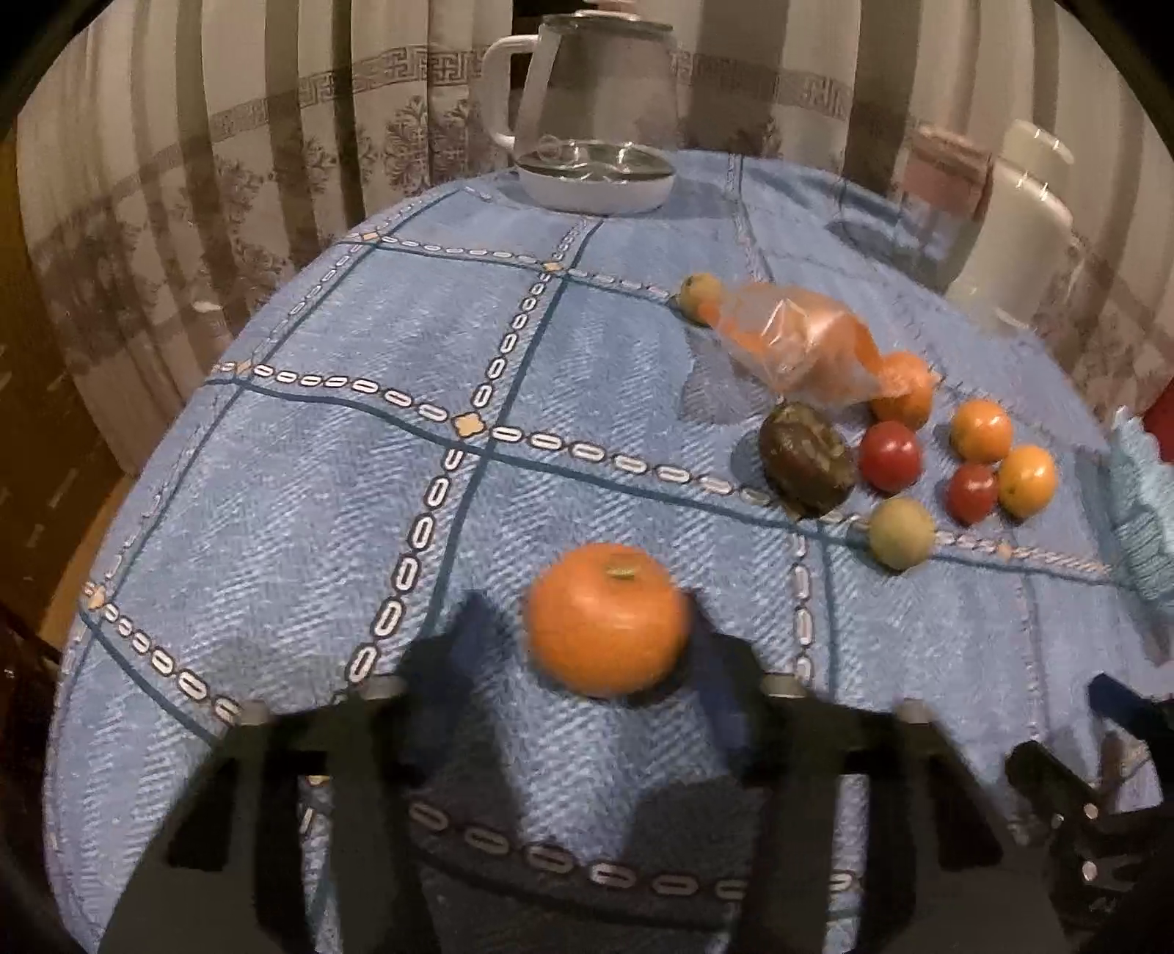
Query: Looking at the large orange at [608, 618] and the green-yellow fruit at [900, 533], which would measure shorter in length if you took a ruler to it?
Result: The green-yellow fruit
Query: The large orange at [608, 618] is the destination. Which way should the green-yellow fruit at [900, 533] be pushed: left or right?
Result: Left
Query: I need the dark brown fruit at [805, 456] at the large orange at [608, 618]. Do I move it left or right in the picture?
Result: Left
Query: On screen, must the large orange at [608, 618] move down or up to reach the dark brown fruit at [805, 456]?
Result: Up
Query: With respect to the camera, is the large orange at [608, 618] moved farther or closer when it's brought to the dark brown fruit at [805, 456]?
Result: Farther
